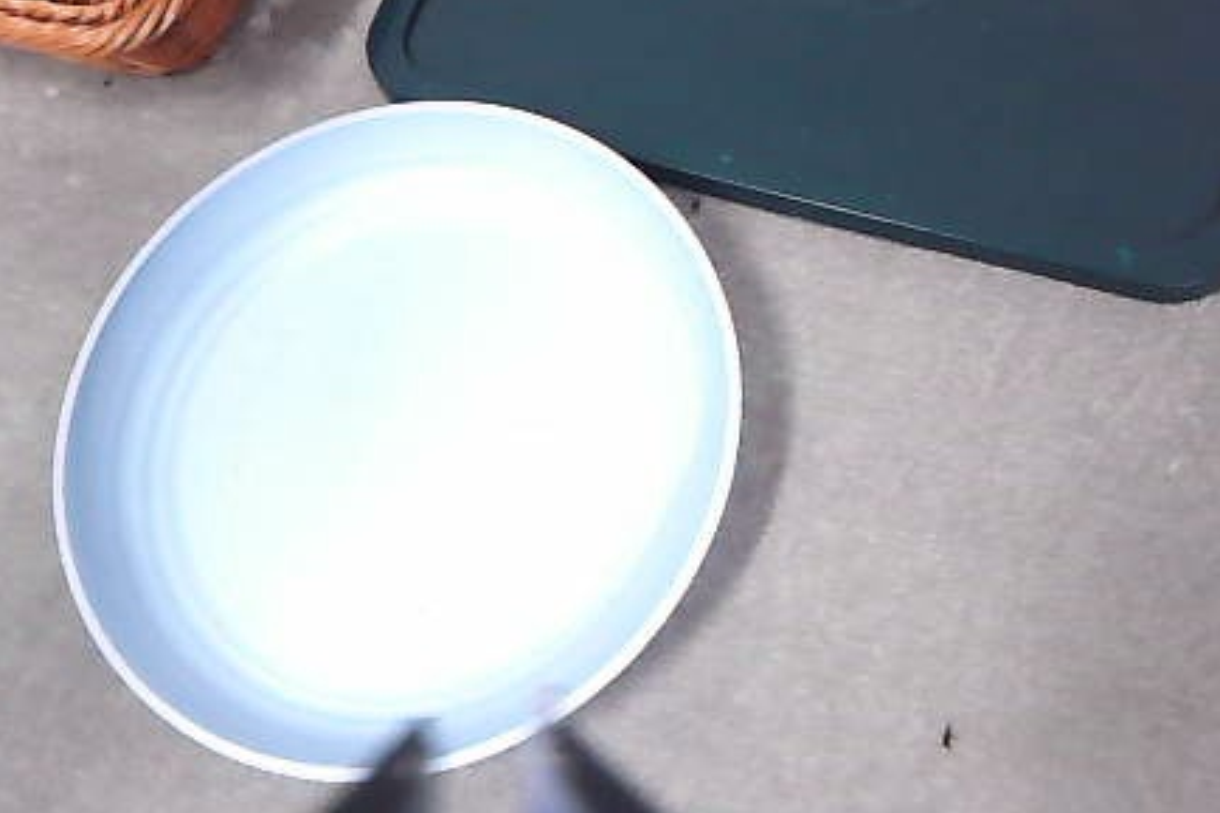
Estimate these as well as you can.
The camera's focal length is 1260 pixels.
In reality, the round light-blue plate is 0.200 meters wide.
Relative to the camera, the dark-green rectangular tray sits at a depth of 0.370 meters.
